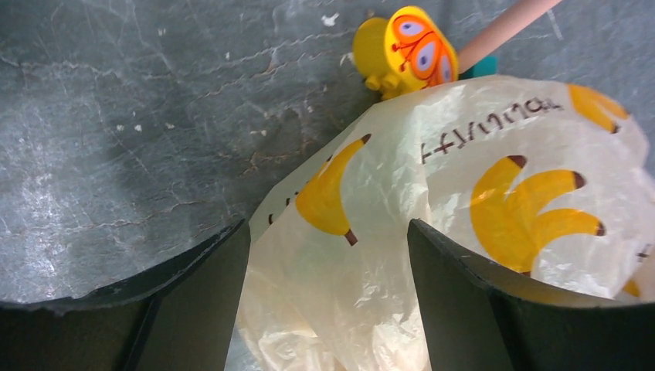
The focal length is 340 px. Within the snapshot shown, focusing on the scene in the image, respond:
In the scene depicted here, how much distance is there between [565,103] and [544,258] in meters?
0.09

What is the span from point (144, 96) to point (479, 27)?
9.35 inches

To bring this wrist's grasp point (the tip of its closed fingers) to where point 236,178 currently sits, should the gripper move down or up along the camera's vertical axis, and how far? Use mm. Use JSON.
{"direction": "up", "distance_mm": 23}

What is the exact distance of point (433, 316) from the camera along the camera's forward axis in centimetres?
11.2

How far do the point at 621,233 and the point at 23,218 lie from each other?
26.2 cm

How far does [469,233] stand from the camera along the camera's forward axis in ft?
0.49

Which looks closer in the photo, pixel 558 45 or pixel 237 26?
pixel 237 26

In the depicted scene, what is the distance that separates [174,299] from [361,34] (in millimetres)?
173

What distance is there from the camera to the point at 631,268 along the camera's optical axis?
0.15 meters

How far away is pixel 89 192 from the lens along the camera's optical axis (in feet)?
0.49

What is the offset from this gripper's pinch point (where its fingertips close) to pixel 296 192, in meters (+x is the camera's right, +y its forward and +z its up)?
(-0.017, 0.020, 0.016)

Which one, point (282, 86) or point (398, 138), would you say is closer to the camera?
point (398, 138)

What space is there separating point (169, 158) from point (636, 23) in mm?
515

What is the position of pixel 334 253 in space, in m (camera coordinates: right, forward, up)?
(0.000, 0.148, -0.029)

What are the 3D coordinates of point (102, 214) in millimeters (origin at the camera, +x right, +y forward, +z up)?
(-107, 153, -13)

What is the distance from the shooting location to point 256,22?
17.1 centimetres

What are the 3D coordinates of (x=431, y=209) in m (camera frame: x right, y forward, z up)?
(0.044, 0.151, -0.010)

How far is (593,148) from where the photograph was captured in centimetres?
15.9

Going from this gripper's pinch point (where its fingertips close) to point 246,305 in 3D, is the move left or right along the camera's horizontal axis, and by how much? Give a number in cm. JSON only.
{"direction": "left", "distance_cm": 3.8}

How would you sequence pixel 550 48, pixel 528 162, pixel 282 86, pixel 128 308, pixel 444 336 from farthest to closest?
pixel 550 48, pixel 282 86, pixel 528 162, pixel 444 336, pixel 128 308

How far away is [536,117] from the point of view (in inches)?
6.34

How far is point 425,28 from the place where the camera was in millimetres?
186

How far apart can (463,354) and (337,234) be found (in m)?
0.07

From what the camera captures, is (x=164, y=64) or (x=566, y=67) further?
(x=566, y=67)

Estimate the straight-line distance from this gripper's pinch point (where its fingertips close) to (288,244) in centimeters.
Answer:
2.0

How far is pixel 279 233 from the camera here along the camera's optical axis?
15.6 centimetres

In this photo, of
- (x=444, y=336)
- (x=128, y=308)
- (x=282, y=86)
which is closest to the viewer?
(x=128, y=308)
